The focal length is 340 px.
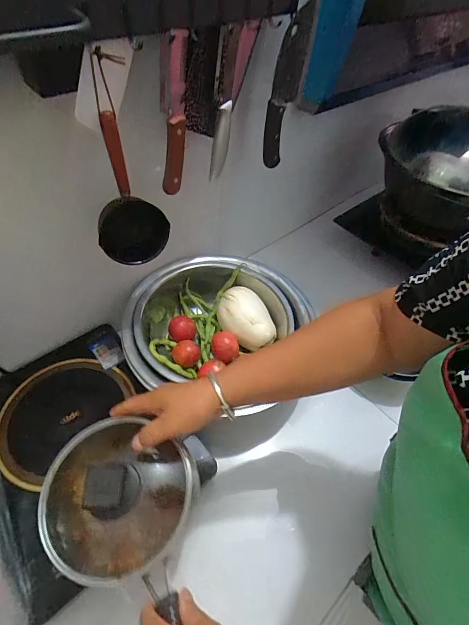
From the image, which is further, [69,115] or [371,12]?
[371,12]

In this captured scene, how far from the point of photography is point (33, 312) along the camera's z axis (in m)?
0.583

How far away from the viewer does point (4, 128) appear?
38.6cm

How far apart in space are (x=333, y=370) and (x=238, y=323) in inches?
12.15

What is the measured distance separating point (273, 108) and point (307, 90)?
93mm

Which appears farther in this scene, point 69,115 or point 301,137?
point 301,137

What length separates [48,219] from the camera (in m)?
0.506

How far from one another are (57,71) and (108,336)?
43.1 cm

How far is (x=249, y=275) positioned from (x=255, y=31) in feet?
1.280

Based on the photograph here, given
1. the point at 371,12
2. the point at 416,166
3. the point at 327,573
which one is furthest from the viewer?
the point at 416,166

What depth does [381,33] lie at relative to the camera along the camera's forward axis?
63.3 centimetres

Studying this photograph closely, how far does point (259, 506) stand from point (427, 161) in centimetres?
72.4

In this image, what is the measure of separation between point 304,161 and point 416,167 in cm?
24.4

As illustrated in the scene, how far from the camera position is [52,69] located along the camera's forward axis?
0.340 metres

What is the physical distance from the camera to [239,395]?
37.0cm

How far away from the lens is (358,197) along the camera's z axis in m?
1.139

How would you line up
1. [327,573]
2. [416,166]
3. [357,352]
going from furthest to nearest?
[416,166], [327,573], [357,352]

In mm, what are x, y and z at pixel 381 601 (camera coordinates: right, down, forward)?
(196, 385, 453)

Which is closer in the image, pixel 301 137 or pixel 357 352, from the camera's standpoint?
pixel 357 352

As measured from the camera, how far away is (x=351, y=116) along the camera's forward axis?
755 millimetres

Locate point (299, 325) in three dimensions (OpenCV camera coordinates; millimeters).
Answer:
(128, 25, 668)

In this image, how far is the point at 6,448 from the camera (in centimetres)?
50.2

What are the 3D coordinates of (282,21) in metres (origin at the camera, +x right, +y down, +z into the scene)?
(0.061, -0.370, 0.433)
